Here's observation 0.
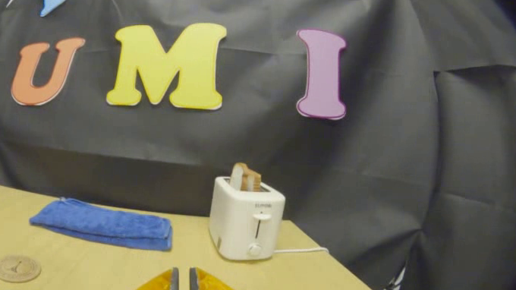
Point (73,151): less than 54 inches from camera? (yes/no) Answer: Yes
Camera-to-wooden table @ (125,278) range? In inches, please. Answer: 12.0 inches
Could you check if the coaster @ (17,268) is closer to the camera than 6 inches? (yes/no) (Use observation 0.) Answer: No
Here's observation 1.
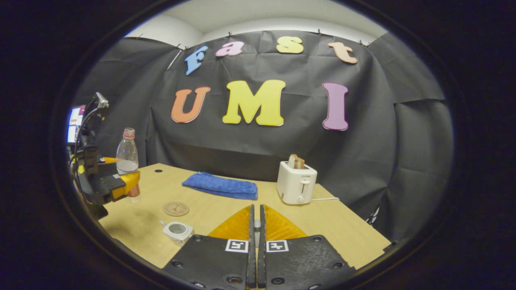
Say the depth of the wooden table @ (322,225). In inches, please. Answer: 11.2 inches
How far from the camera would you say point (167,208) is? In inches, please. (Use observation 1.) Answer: 12.2 inches
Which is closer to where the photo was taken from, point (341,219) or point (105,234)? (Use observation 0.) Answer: Point (105,234)
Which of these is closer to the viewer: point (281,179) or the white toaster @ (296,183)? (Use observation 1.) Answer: The white toaster @ (296,183)
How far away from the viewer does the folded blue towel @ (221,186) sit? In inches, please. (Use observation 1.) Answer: 21.5 inches
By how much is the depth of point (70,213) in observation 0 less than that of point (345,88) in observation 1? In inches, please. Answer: 2.8 inches
